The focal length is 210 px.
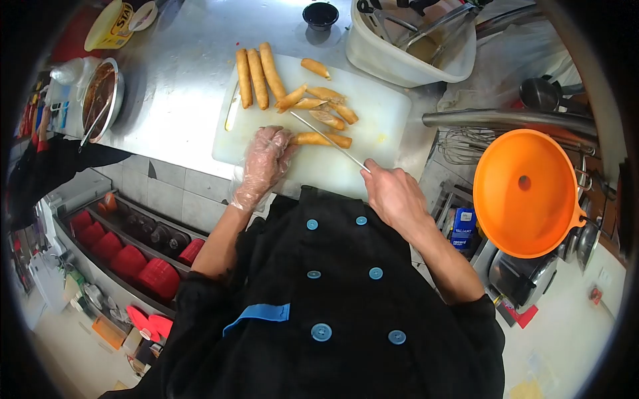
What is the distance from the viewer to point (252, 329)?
17.7 centimetres

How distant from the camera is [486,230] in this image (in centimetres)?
19.1

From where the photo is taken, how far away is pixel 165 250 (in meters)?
1.15

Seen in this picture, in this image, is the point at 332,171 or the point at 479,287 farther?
the point at 332,171

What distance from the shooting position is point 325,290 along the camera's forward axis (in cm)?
23.0

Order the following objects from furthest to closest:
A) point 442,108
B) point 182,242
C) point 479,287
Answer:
point 182,242, point 442,108, point 479,287

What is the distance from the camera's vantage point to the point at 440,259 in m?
0.28

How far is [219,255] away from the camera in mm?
332

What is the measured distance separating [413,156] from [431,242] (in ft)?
0.78

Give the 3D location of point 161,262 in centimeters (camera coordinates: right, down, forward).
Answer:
(-98.5, 32.8, 95.9)

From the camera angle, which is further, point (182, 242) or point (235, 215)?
point (182, 242)

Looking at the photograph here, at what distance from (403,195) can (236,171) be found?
12.10 inches

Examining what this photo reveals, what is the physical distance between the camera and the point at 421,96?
1.221 feet

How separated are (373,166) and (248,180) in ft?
0.73

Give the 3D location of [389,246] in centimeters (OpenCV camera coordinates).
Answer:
(11.3, 6.0, 31.7)

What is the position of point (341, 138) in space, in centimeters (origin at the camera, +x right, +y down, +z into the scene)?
(4.1, -13.9, 38.0)

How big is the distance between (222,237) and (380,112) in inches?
15.73

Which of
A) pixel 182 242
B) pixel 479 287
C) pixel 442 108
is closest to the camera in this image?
pixel 479 287

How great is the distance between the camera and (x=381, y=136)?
1.315ft

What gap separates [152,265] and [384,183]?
1344 mm

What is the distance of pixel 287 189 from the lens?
44.3 centimetres

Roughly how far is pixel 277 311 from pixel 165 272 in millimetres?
1131

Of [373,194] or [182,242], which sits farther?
[182,242]
